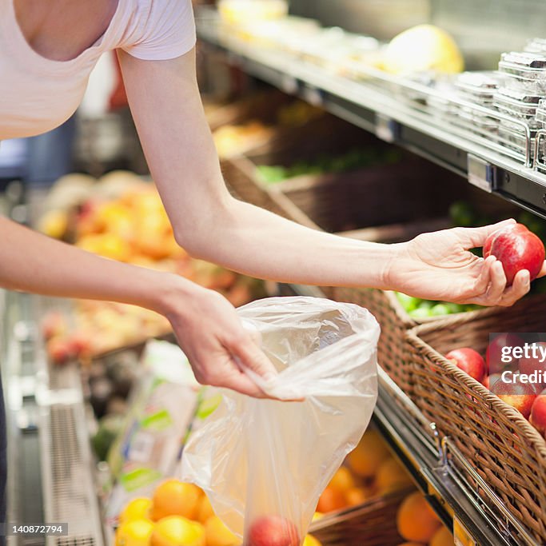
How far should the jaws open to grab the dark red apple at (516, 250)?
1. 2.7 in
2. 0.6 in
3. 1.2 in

1.

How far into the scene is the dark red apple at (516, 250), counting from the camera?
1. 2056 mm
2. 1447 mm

2.

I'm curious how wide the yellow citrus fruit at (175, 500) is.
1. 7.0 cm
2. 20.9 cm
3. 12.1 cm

1.

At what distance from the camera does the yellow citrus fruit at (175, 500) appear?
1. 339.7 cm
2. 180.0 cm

2.

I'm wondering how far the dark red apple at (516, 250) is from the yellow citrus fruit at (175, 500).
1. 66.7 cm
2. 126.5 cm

1.

